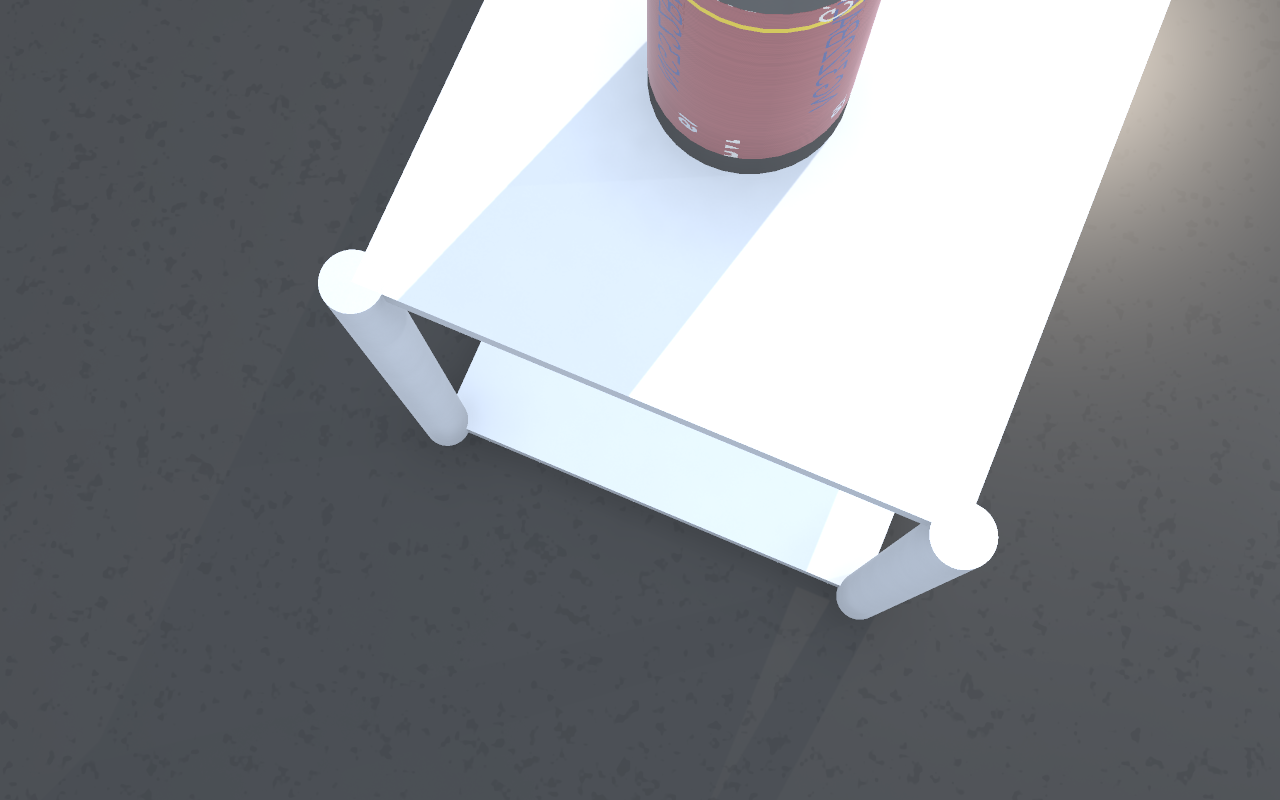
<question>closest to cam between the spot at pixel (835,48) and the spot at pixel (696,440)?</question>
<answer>spot at pixel (835,48)</answer>
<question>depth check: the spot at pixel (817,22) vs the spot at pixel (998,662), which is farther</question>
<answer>spot at pixel (998,662)</answer>
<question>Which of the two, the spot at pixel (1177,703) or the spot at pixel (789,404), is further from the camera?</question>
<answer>spot at pixel (1177,703)</answer>
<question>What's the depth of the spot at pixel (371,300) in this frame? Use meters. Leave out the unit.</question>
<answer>0.529</answer>
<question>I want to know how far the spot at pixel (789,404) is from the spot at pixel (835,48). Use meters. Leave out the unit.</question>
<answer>0.123</answer>
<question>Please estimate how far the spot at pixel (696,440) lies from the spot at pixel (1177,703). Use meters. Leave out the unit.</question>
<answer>0.255</answer>
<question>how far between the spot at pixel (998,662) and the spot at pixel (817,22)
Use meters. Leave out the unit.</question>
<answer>0.422</answer>
